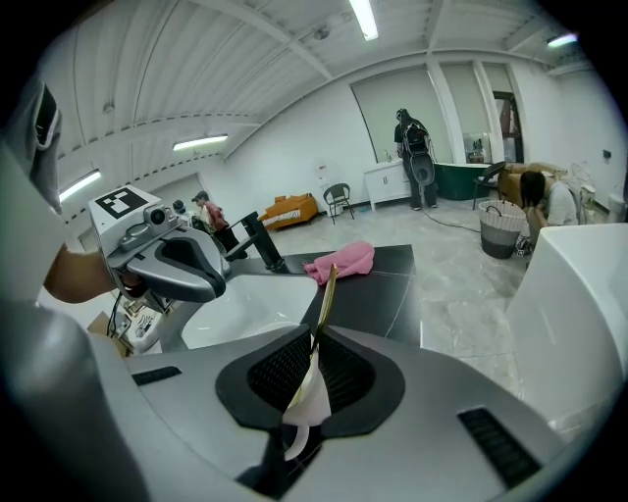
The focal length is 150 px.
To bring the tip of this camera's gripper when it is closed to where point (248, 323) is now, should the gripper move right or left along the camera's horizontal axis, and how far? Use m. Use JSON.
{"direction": "left", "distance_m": 0.154}

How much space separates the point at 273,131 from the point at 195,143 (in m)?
1.799

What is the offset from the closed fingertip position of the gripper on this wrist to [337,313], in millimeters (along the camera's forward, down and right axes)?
(130, 48, 43)

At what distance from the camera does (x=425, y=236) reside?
149.1 centimetres

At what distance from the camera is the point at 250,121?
8.273ft

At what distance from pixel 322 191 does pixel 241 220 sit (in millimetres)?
2998

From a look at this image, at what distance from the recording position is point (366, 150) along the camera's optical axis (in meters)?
2.551

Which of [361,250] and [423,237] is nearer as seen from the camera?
[361,250]

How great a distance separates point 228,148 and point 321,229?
379.1 cm

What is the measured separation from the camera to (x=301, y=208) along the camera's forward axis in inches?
127.91

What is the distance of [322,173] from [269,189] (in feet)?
5.709

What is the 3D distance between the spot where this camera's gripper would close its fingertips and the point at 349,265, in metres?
0.218

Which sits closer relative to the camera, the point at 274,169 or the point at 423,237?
the point at 423,237

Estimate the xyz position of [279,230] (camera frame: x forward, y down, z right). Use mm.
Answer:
(3978, -602, -989)

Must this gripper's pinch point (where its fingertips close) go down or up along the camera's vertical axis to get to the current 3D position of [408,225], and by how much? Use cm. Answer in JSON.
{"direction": "up", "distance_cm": 43.8}

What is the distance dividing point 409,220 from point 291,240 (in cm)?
212.5

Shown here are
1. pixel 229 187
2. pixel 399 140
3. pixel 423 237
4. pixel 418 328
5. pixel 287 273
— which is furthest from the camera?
pixel 229 187

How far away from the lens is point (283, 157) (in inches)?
127.13

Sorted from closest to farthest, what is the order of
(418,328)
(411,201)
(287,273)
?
1. (418,328)
2. (287,273)
3. (411,201)

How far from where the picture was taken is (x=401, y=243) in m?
1.563

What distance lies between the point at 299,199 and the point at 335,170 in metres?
1.080

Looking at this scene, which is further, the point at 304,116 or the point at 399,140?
the point at 304,116

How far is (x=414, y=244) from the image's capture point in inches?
57.51

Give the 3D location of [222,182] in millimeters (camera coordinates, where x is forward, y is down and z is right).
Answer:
(3809, -2115, -2802)

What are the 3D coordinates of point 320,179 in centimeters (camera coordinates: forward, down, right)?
(299.4, -156.8, 11.0)

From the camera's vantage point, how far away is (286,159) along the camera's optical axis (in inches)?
127.39

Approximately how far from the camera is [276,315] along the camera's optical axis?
0.306m
